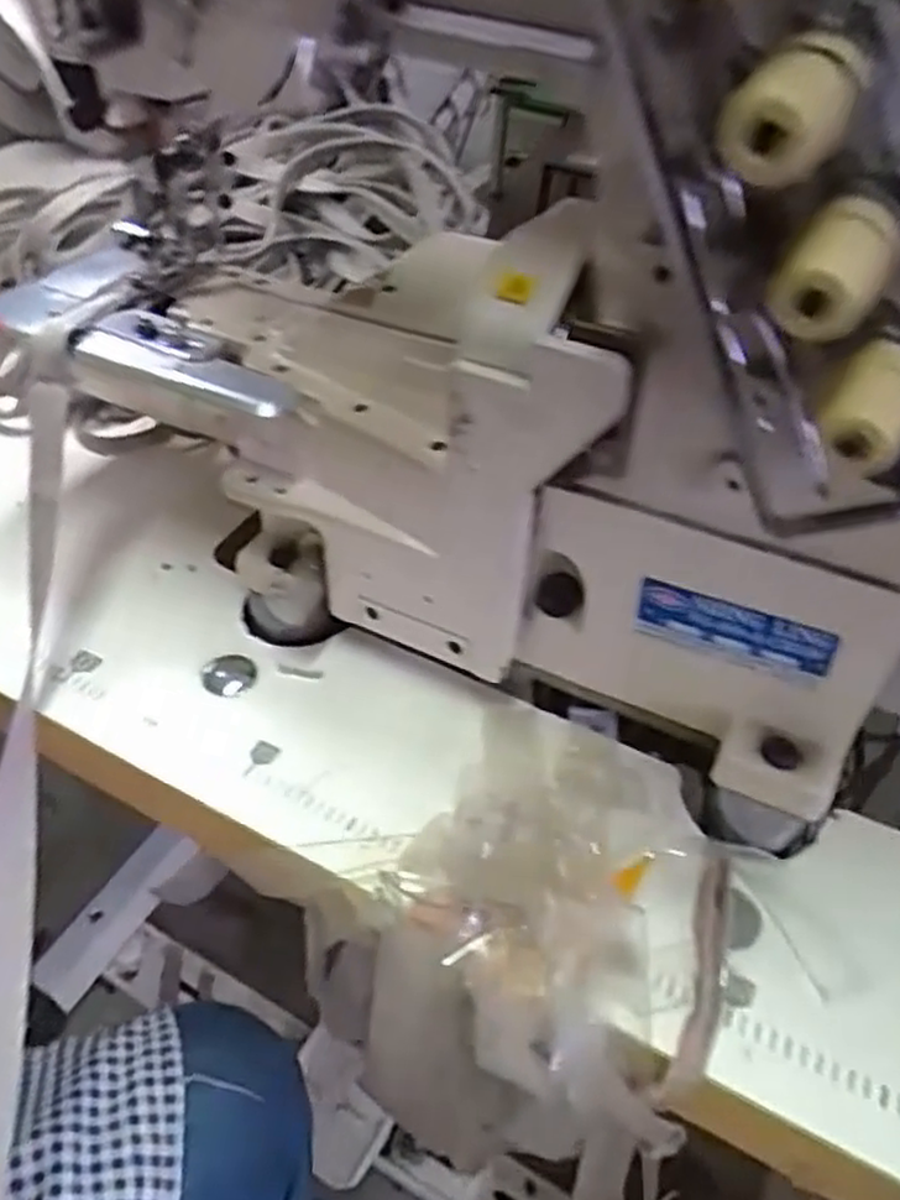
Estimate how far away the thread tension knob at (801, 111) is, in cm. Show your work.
Endpoints: (856, 46), (735, 175)
True size ≈ 3.5 cm
Size in the image = √((856 - 735)² + (175 - 46)²) = 177 px
Focal length ≈ 870 px
Depth = focal length × true size / size in the image = 870 × 3.5 / 177 = 17.2 cm
